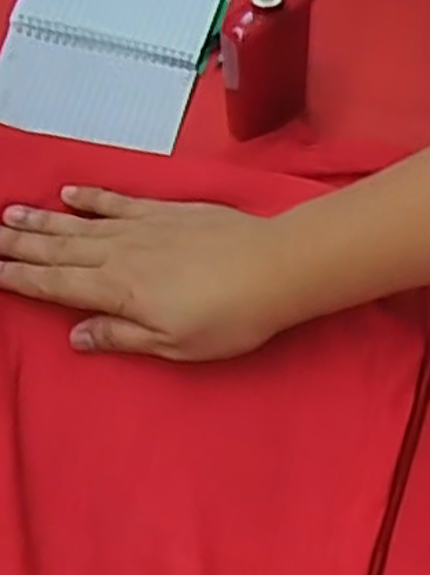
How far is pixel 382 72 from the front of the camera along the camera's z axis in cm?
60.3

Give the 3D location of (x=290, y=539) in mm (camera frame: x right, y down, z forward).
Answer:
(39, 130, 441)

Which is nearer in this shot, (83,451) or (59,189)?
(83,451)

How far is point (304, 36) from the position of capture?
0.518 metres

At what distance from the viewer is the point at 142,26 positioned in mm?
620

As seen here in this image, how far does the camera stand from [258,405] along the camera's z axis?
460 mm

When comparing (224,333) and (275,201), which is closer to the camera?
(224,333)

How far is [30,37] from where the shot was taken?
0.623 m

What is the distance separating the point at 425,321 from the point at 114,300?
168 mm

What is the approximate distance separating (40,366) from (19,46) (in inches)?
9.73

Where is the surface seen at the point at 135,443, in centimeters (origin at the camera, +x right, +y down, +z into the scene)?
(-4.1, 8.1, 45.7)

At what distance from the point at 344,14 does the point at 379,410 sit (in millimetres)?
306

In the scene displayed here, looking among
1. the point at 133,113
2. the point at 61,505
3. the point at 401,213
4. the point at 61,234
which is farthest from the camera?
the point at 133,113

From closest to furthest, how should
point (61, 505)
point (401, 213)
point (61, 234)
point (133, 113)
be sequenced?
point (401, 213) → point (61, 505) → point (61, 234) → point (133, 113)

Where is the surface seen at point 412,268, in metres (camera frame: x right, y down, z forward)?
(0.094, -0.009, 0.409)

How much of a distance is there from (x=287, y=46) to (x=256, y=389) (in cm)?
20.6

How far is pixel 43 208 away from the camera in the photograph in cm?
52.5

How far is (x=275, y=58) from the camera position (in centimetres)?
52.0

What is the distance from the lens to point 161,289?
45.9cm

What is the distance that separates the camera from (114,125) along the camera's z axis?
23.46 inches

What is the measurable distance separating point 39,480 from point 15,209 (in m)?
0.163

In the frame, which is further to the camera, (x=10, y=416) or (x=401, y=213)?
(x=10, y=416)

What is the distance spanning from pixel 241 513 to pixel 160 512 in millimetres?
41
